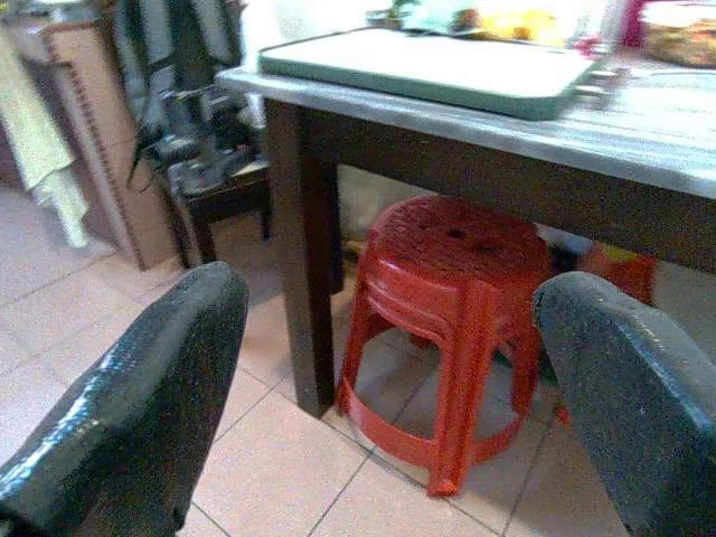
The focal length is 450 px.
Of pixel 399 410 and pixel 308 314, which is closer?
pixel 308 314

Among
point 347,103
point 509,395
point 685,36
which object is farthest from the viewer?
point 509,395

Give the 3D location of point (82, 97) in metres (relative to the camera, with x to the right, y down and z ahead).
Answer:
(-0.666, -0.392, 1.084)

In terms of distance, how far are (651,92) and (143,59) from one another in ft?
3.229

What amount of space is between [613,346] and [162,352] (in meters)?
0.069

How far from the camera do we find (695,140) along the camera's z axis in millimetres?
401

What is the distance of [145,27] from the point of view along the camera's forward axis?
98.5 centimetres

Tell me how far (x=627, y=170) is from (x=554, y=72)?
196 mm

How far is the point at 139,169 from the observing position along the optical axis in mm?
1235

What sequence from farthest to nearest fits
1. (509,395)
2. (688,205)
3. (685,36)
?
(509,395) → (685,36) → (688,205)

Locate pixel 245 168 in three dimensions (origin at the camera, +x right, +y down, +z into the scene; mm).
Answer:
(-260, -212, 1032)

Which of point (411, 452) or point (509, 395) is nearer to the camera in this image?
point (411, 452)

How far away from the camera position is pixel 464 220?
765 mm

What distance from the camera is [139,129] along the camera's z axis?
1025 millimetres

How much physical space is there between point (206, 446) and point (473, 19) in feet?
2.481

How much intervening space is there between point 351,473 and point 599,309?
0.870 m

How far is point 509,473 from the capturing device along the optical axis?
85.0 cm

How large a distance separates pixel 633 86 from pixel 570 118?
0.172 m

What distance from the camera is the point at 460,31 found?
694mm

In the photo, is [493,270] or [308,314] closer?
[493,270]

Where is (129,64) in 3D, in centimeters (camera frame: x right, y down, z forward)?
(-52.0, -44.4, 101.9)

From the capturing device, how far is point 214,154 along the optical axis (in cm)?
92.6

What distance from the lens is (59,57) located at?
102.6cm
